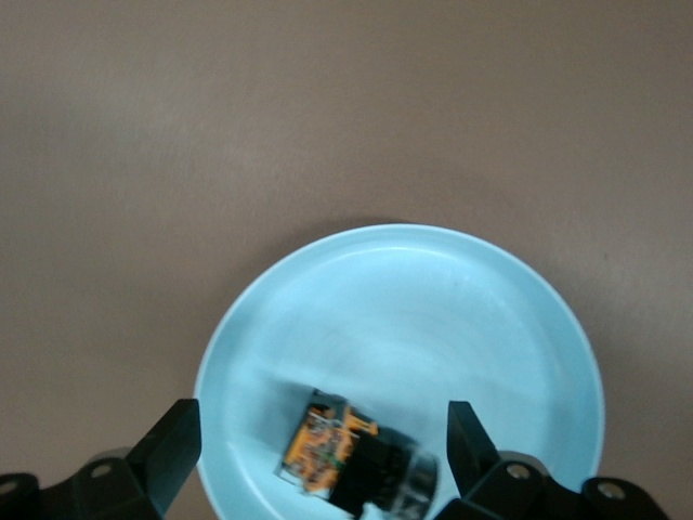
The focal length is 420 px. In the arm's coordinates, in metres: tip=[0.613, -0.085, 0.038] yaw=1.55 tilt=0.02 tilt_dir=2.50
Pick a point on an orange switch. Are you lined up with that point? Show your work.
Orange switch: pixel (352, 464)
Spot straight below the gripper: (327, 387)
Offset right in the image ≈ 0.011 m
Offset up in the image ≈ -0.025 m
Image right, in the arm's axes = (cos(yaw), sin(yaw)) = (cos(1.55), sin(1.55)) = (0.021, 1.000)
Image up, in the arm's axes = (-sin(yaw), cos(yaw)) = (-1.000, 0.021)
Move = offset right · image right + offset up · image up = 0.011 · (0.021, 1.000) + (-0.025) · (-1.000, 0.021) = (0.025, 0.010) m
Goal = tip + move = (0.613, -0.085) + (0.025, 0.010) = (0.638, -0.075) m
Distance to move = √(0.025² + 0.010²) = 0.027 m
Lined up (within 0.02 m)? 0.027 ≥ 0.02, so no
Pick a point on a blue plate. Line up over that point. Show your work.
Blue plate: pixel (509, 325)
Spot straight below the gripper: (327, 387)
Offset right in the image ≈ 0.086 m
Offset up in the image ≈ 0.030 m
Image right, in the arm's axes = (cos(yaw), sin(yaw)) = (cos(1.55), sin(1.55)) = (0.021, 1.000)
Image up, in the arm's axes = (-sin(yaw), cos(yaw)) = (-1.000, 0.021)
Move = offset right · image right + offset up · image up = 0.086 · (0.021, 1.000) + 0.030 · (-1.000, 0.021) = (-0.028, 0.087) m
Goal = tip + move = (0.613, -0.085) + (-0.028, 0.087) = (0.585, 0.002) m
Distance to move = √((-0.028)² + 0.087²) = 0.091 m
Lined up already (within 0.02 m)? 0.091 ≥ 0.02, so no
